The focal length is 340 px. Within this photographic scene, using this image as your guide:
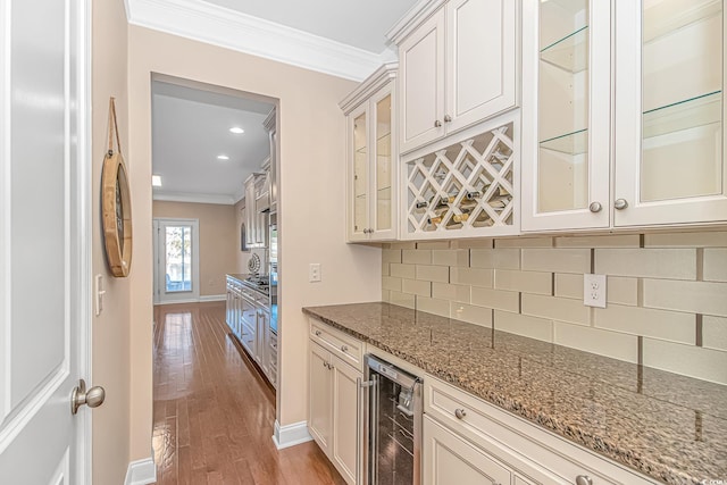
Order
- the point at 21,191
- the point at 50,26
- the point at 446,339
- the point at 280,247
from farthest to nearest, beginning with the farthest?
the point at 280,247 > the point at 446,339 > the point at 50,26 > the point at 21,191

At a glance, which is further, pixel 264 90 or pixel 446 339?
pixel 264 90

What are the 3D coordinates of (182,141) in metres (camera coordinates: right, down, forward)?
(-2.25, -1.26, 4.23)

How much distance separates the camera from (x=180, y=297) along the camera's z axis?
835 centimetres

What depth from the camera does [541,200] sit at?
1215 mm

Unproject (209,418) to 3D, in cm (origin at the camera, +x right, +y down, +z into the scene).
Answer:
(-121, 138, 267)

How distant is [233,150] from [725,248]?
4741 mm

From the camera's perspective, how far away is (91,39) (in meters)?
1.06

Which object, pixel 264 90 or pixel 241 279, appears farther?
pixel 241 279

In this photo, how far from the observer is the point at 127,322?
1849 mm

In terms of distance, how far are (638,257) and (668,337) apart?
282 mm

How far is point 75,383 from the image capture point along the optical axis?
2.84 ft

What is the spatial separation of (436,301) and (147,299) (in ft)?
5.61

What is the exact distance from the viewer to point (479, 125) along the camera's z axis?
1.44 meters

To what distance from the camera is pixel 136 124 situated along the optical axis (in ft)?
6.29

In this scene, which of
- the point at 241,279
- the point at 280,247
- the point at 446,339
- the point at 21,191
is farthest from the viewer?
the point at 241,279

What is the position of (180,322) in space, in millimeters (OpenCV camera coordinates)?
(-3350, 1452, 6203)

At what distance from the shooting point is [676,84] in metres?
0.94

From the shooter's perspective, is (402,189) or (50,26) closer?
(50,26)

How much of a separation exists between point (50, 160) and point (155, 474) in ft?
6.70

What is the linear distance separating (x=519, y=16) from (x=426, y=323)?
1.46m

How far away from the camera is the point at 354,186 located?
7.95 ft

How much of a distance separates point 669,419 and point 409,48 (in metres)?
1.86
